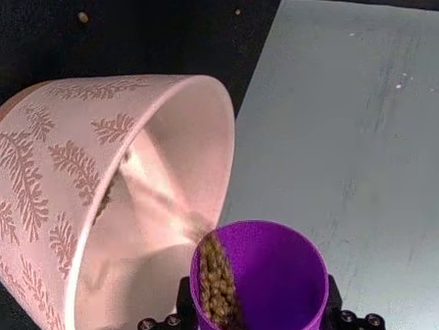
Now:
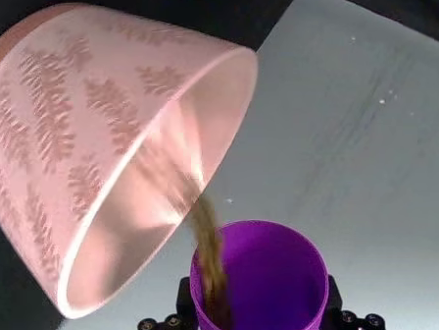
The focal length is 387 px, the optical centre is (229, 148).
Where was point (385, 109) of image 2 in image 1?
[404, 92]
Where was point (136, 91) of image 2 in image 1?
[93, 145]
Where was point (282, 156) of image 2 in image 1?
[314, 167]
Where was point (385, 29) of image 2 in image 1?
[381, 16]
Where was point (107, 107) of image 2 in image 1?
[70, 166]
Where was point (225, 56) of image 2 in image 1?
[175, 89]
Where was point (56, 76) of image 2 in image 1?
[26, 151]
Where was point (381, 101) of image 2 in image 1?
[398, 86]
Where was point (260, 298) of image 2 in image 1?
[280, 314]
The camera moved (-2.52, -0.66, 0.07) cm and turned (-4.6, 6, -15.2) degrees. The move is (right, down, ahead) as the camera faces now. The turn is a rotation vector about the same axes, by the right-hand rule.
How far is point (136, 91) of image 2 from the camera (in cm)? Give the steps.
In image 1: (93, 145)
Lens distortion: small
Corrected for the turn = (93, 145) rotated by (4.6, -6, 15.2) degrees = (55, 70)
Shift in x = 55 - 136 = -81 px
Pixels from centre = 55 - 229 = -174 px
Depth = (focal length * move right - pixels from centre * move ahead) / shift = (387 * (-2.52) - (-174) * 0.07) / (-81) = (-975.24 - (-12.18)) / (-81) = -963.06 / (-81) = 11.9 cm
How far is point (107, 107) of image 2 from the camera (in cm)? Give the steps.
In image 1: (70, 166)
Lens distortion: small
Corrected for the turn = (70, 166) rotated by (4.6, -6, 15.2) degrees = (25, 85)
Shift in x = 25 - 107 = -82 px
Pixels from centre = 25 - 229 = -204 px
Depth = (focal length * move right - pixels from centre * move ahead) / shift = (387 * (-2.52) - (-204) * 0.07) / (-82) = (-975.24 - (-14.28)) / (-82) = -960.96 / (-82) = 11.7 cm
